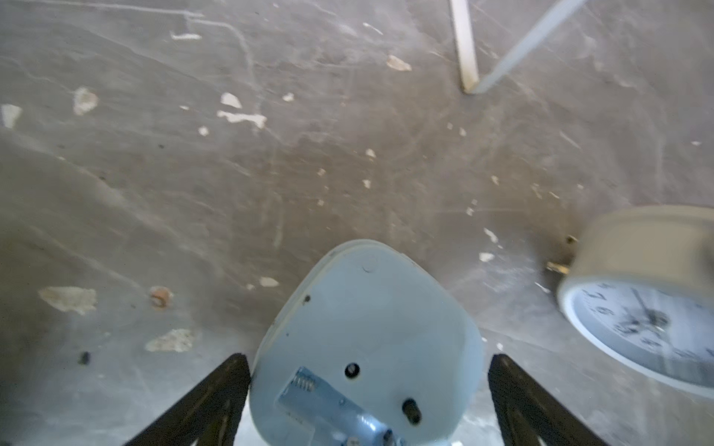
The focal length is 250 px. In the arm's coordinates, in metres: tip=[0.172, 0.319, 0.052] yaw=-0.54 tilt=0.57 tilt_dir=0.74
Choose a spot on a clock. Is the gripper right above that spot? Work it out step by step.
Clock: at (660, 288)
Spot straight below the gripper: (351, 328)
Gap right in the image ≈ 0.129 m
Gap up in the image ≈ 0.027 m
Image right, in the arm's axes = (cos(yaw), sin(yaw)) = (cos(-0.54), sin(-0.54)) = (0.858, -0.514)
Image up, in the arm's axes = (-sin(yaw), cos(yaw)) = (0.514, 0.858)
Move = gap right × image right + gap up × image up = 0.129 × (0.858, -0.514) + 0.027 × (0.514, 0.858) = (0.125, -0.043) m
Target = tip + move = (0.172, 0.319) + (0.125, -0.043) = (0.297, 0.276) m
Distance to move = √(0.125² + (-0.043)²) = 0.132 m
Lined up (within 0.02 m)? 0.132 ≥ 0.02, so no
